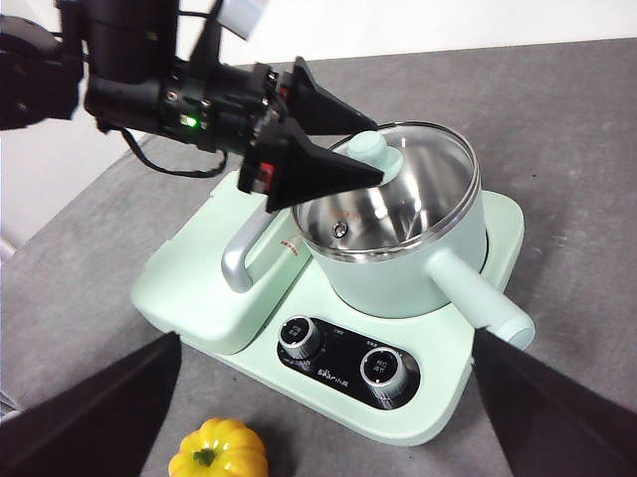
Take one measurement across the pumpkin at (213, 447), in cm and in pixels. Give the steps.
Real size: about 7.5 cm
Opposite edges: (178, 447), (265, 447)
Size in the image = 265 - 178 = 87 px
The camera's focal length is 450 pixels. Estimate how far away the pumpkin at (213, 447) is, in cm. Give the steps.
Depth = focal length * real size / size in the image = 450 * 7.5 / 87 = 38.8 cm
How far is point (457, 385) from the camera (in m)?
0.332
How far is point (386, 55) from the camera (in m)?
0.832
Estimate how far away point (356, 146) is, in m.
0.337
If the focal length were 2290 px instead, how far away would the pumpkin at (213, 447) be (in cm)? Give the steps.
Depth = focal length * real size / size in the image = 2290 * 7.5 / 87 = 197.4 cm
